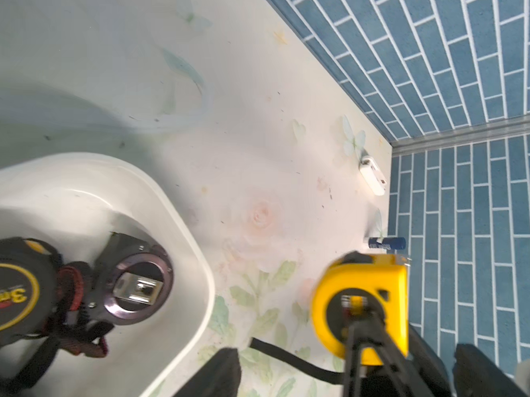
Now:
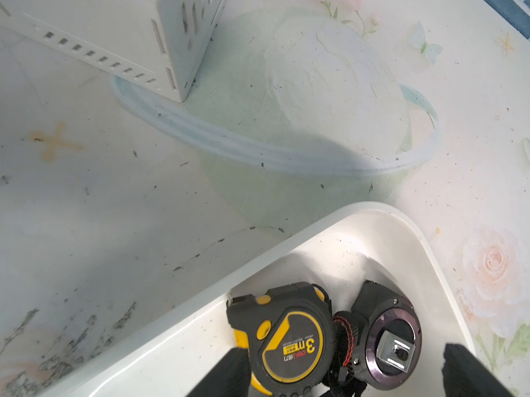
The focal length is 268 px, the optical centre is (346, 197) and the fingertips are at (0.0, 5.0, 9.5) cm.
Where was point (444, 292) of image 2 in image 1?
[183, 236]
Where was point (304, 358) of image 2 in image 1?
[8, 308]
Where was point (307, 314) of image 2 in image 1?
[12, 265]
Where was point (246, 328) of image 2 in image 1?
out of view
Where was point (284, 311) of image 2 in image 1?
out of view
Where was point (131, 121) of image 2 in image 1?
out of view
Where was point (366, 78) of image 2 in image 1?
[112, 31]
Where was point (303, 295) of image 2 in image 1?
[5, 247]
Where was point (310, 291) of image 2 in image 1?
[18, 243]
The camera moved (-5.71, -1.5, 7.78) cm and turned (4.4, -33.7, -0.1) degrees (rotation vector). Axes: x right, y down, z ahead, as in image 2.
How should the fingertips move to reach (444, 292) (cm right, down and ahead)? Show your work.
Same point in image 1: (183, 236)
Lens distortion: small
Without the rotation = (183, 236) rotated by (-4.4, 33.7, 0.1) degrees = (356, 250)
Parallax in x = 356 - 444 = -88 px
Pixels from centre = 356 - 346 = 10 px
Depth = (focal length · move right - pixels from centre · move ahead) / parallax = (268 · (-5.71) - 10 · 7.78) / (-88) = (-1530.28 - 77.8) / (-88) = -1608.08 / (-88) = 18.3 cm
Right of the camera ≈ 6.7 cm
Down from the camera ≈ 6.1 cm
From the fingertips = (right, down, depth) - fingertips = (6.7, 6.1, 18.3) - (0.0, 5.0, 9.5) = (6.7, 1.1, 8.8) cm
If I closed now, would that point be between the fingertips? no
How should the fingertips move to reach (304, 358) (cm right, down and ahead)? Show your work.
Same point in image 1: (8, 308)
Lens distortion: small
Without the rotation = (8, 308) rotated by (-4.4, 33.7, 0.1) degrees = (256, 288)
Parallax in y = 288 - 358 = -70 px
Pixels from centre = 288 - 197 = 91 px
Depth = (focal length · move down - pixels from centre · move ahead) / parallax = (268 · (-1.5) - 91 · 7.78) / (-70) = (-402 - 707.98) / (-70) = -1109.98 / (-70) = 15.9 cm
Right of the camera ≈ -2.5 cm
Down from the camera ≈ 8.9 cm
From the fingertips = (right, down, depth) - fingertips = (-2.5, 8.9, 15.9) - (0.0, 5.0, 9.5) = (-2.5, 3.9, 6.4) cm
If I closed now, would that point be between the fingertips? no
